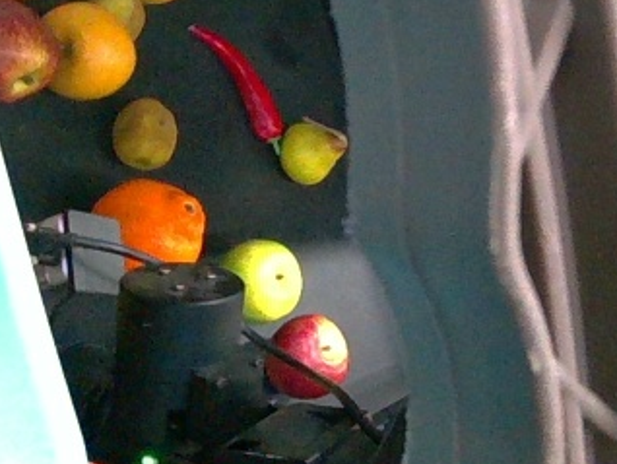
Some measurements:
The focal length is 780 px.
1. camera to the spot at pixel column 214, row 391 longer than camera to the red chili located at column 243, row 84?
no
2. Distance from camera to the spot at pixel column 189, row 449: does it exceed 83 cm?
no
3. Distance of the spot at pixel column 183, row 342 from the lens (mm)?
361
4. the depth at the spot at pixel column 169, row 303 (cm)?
35.8
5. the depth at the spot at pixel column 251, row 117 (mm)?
880
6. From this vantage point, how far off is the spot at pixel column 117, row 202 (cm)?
64.4
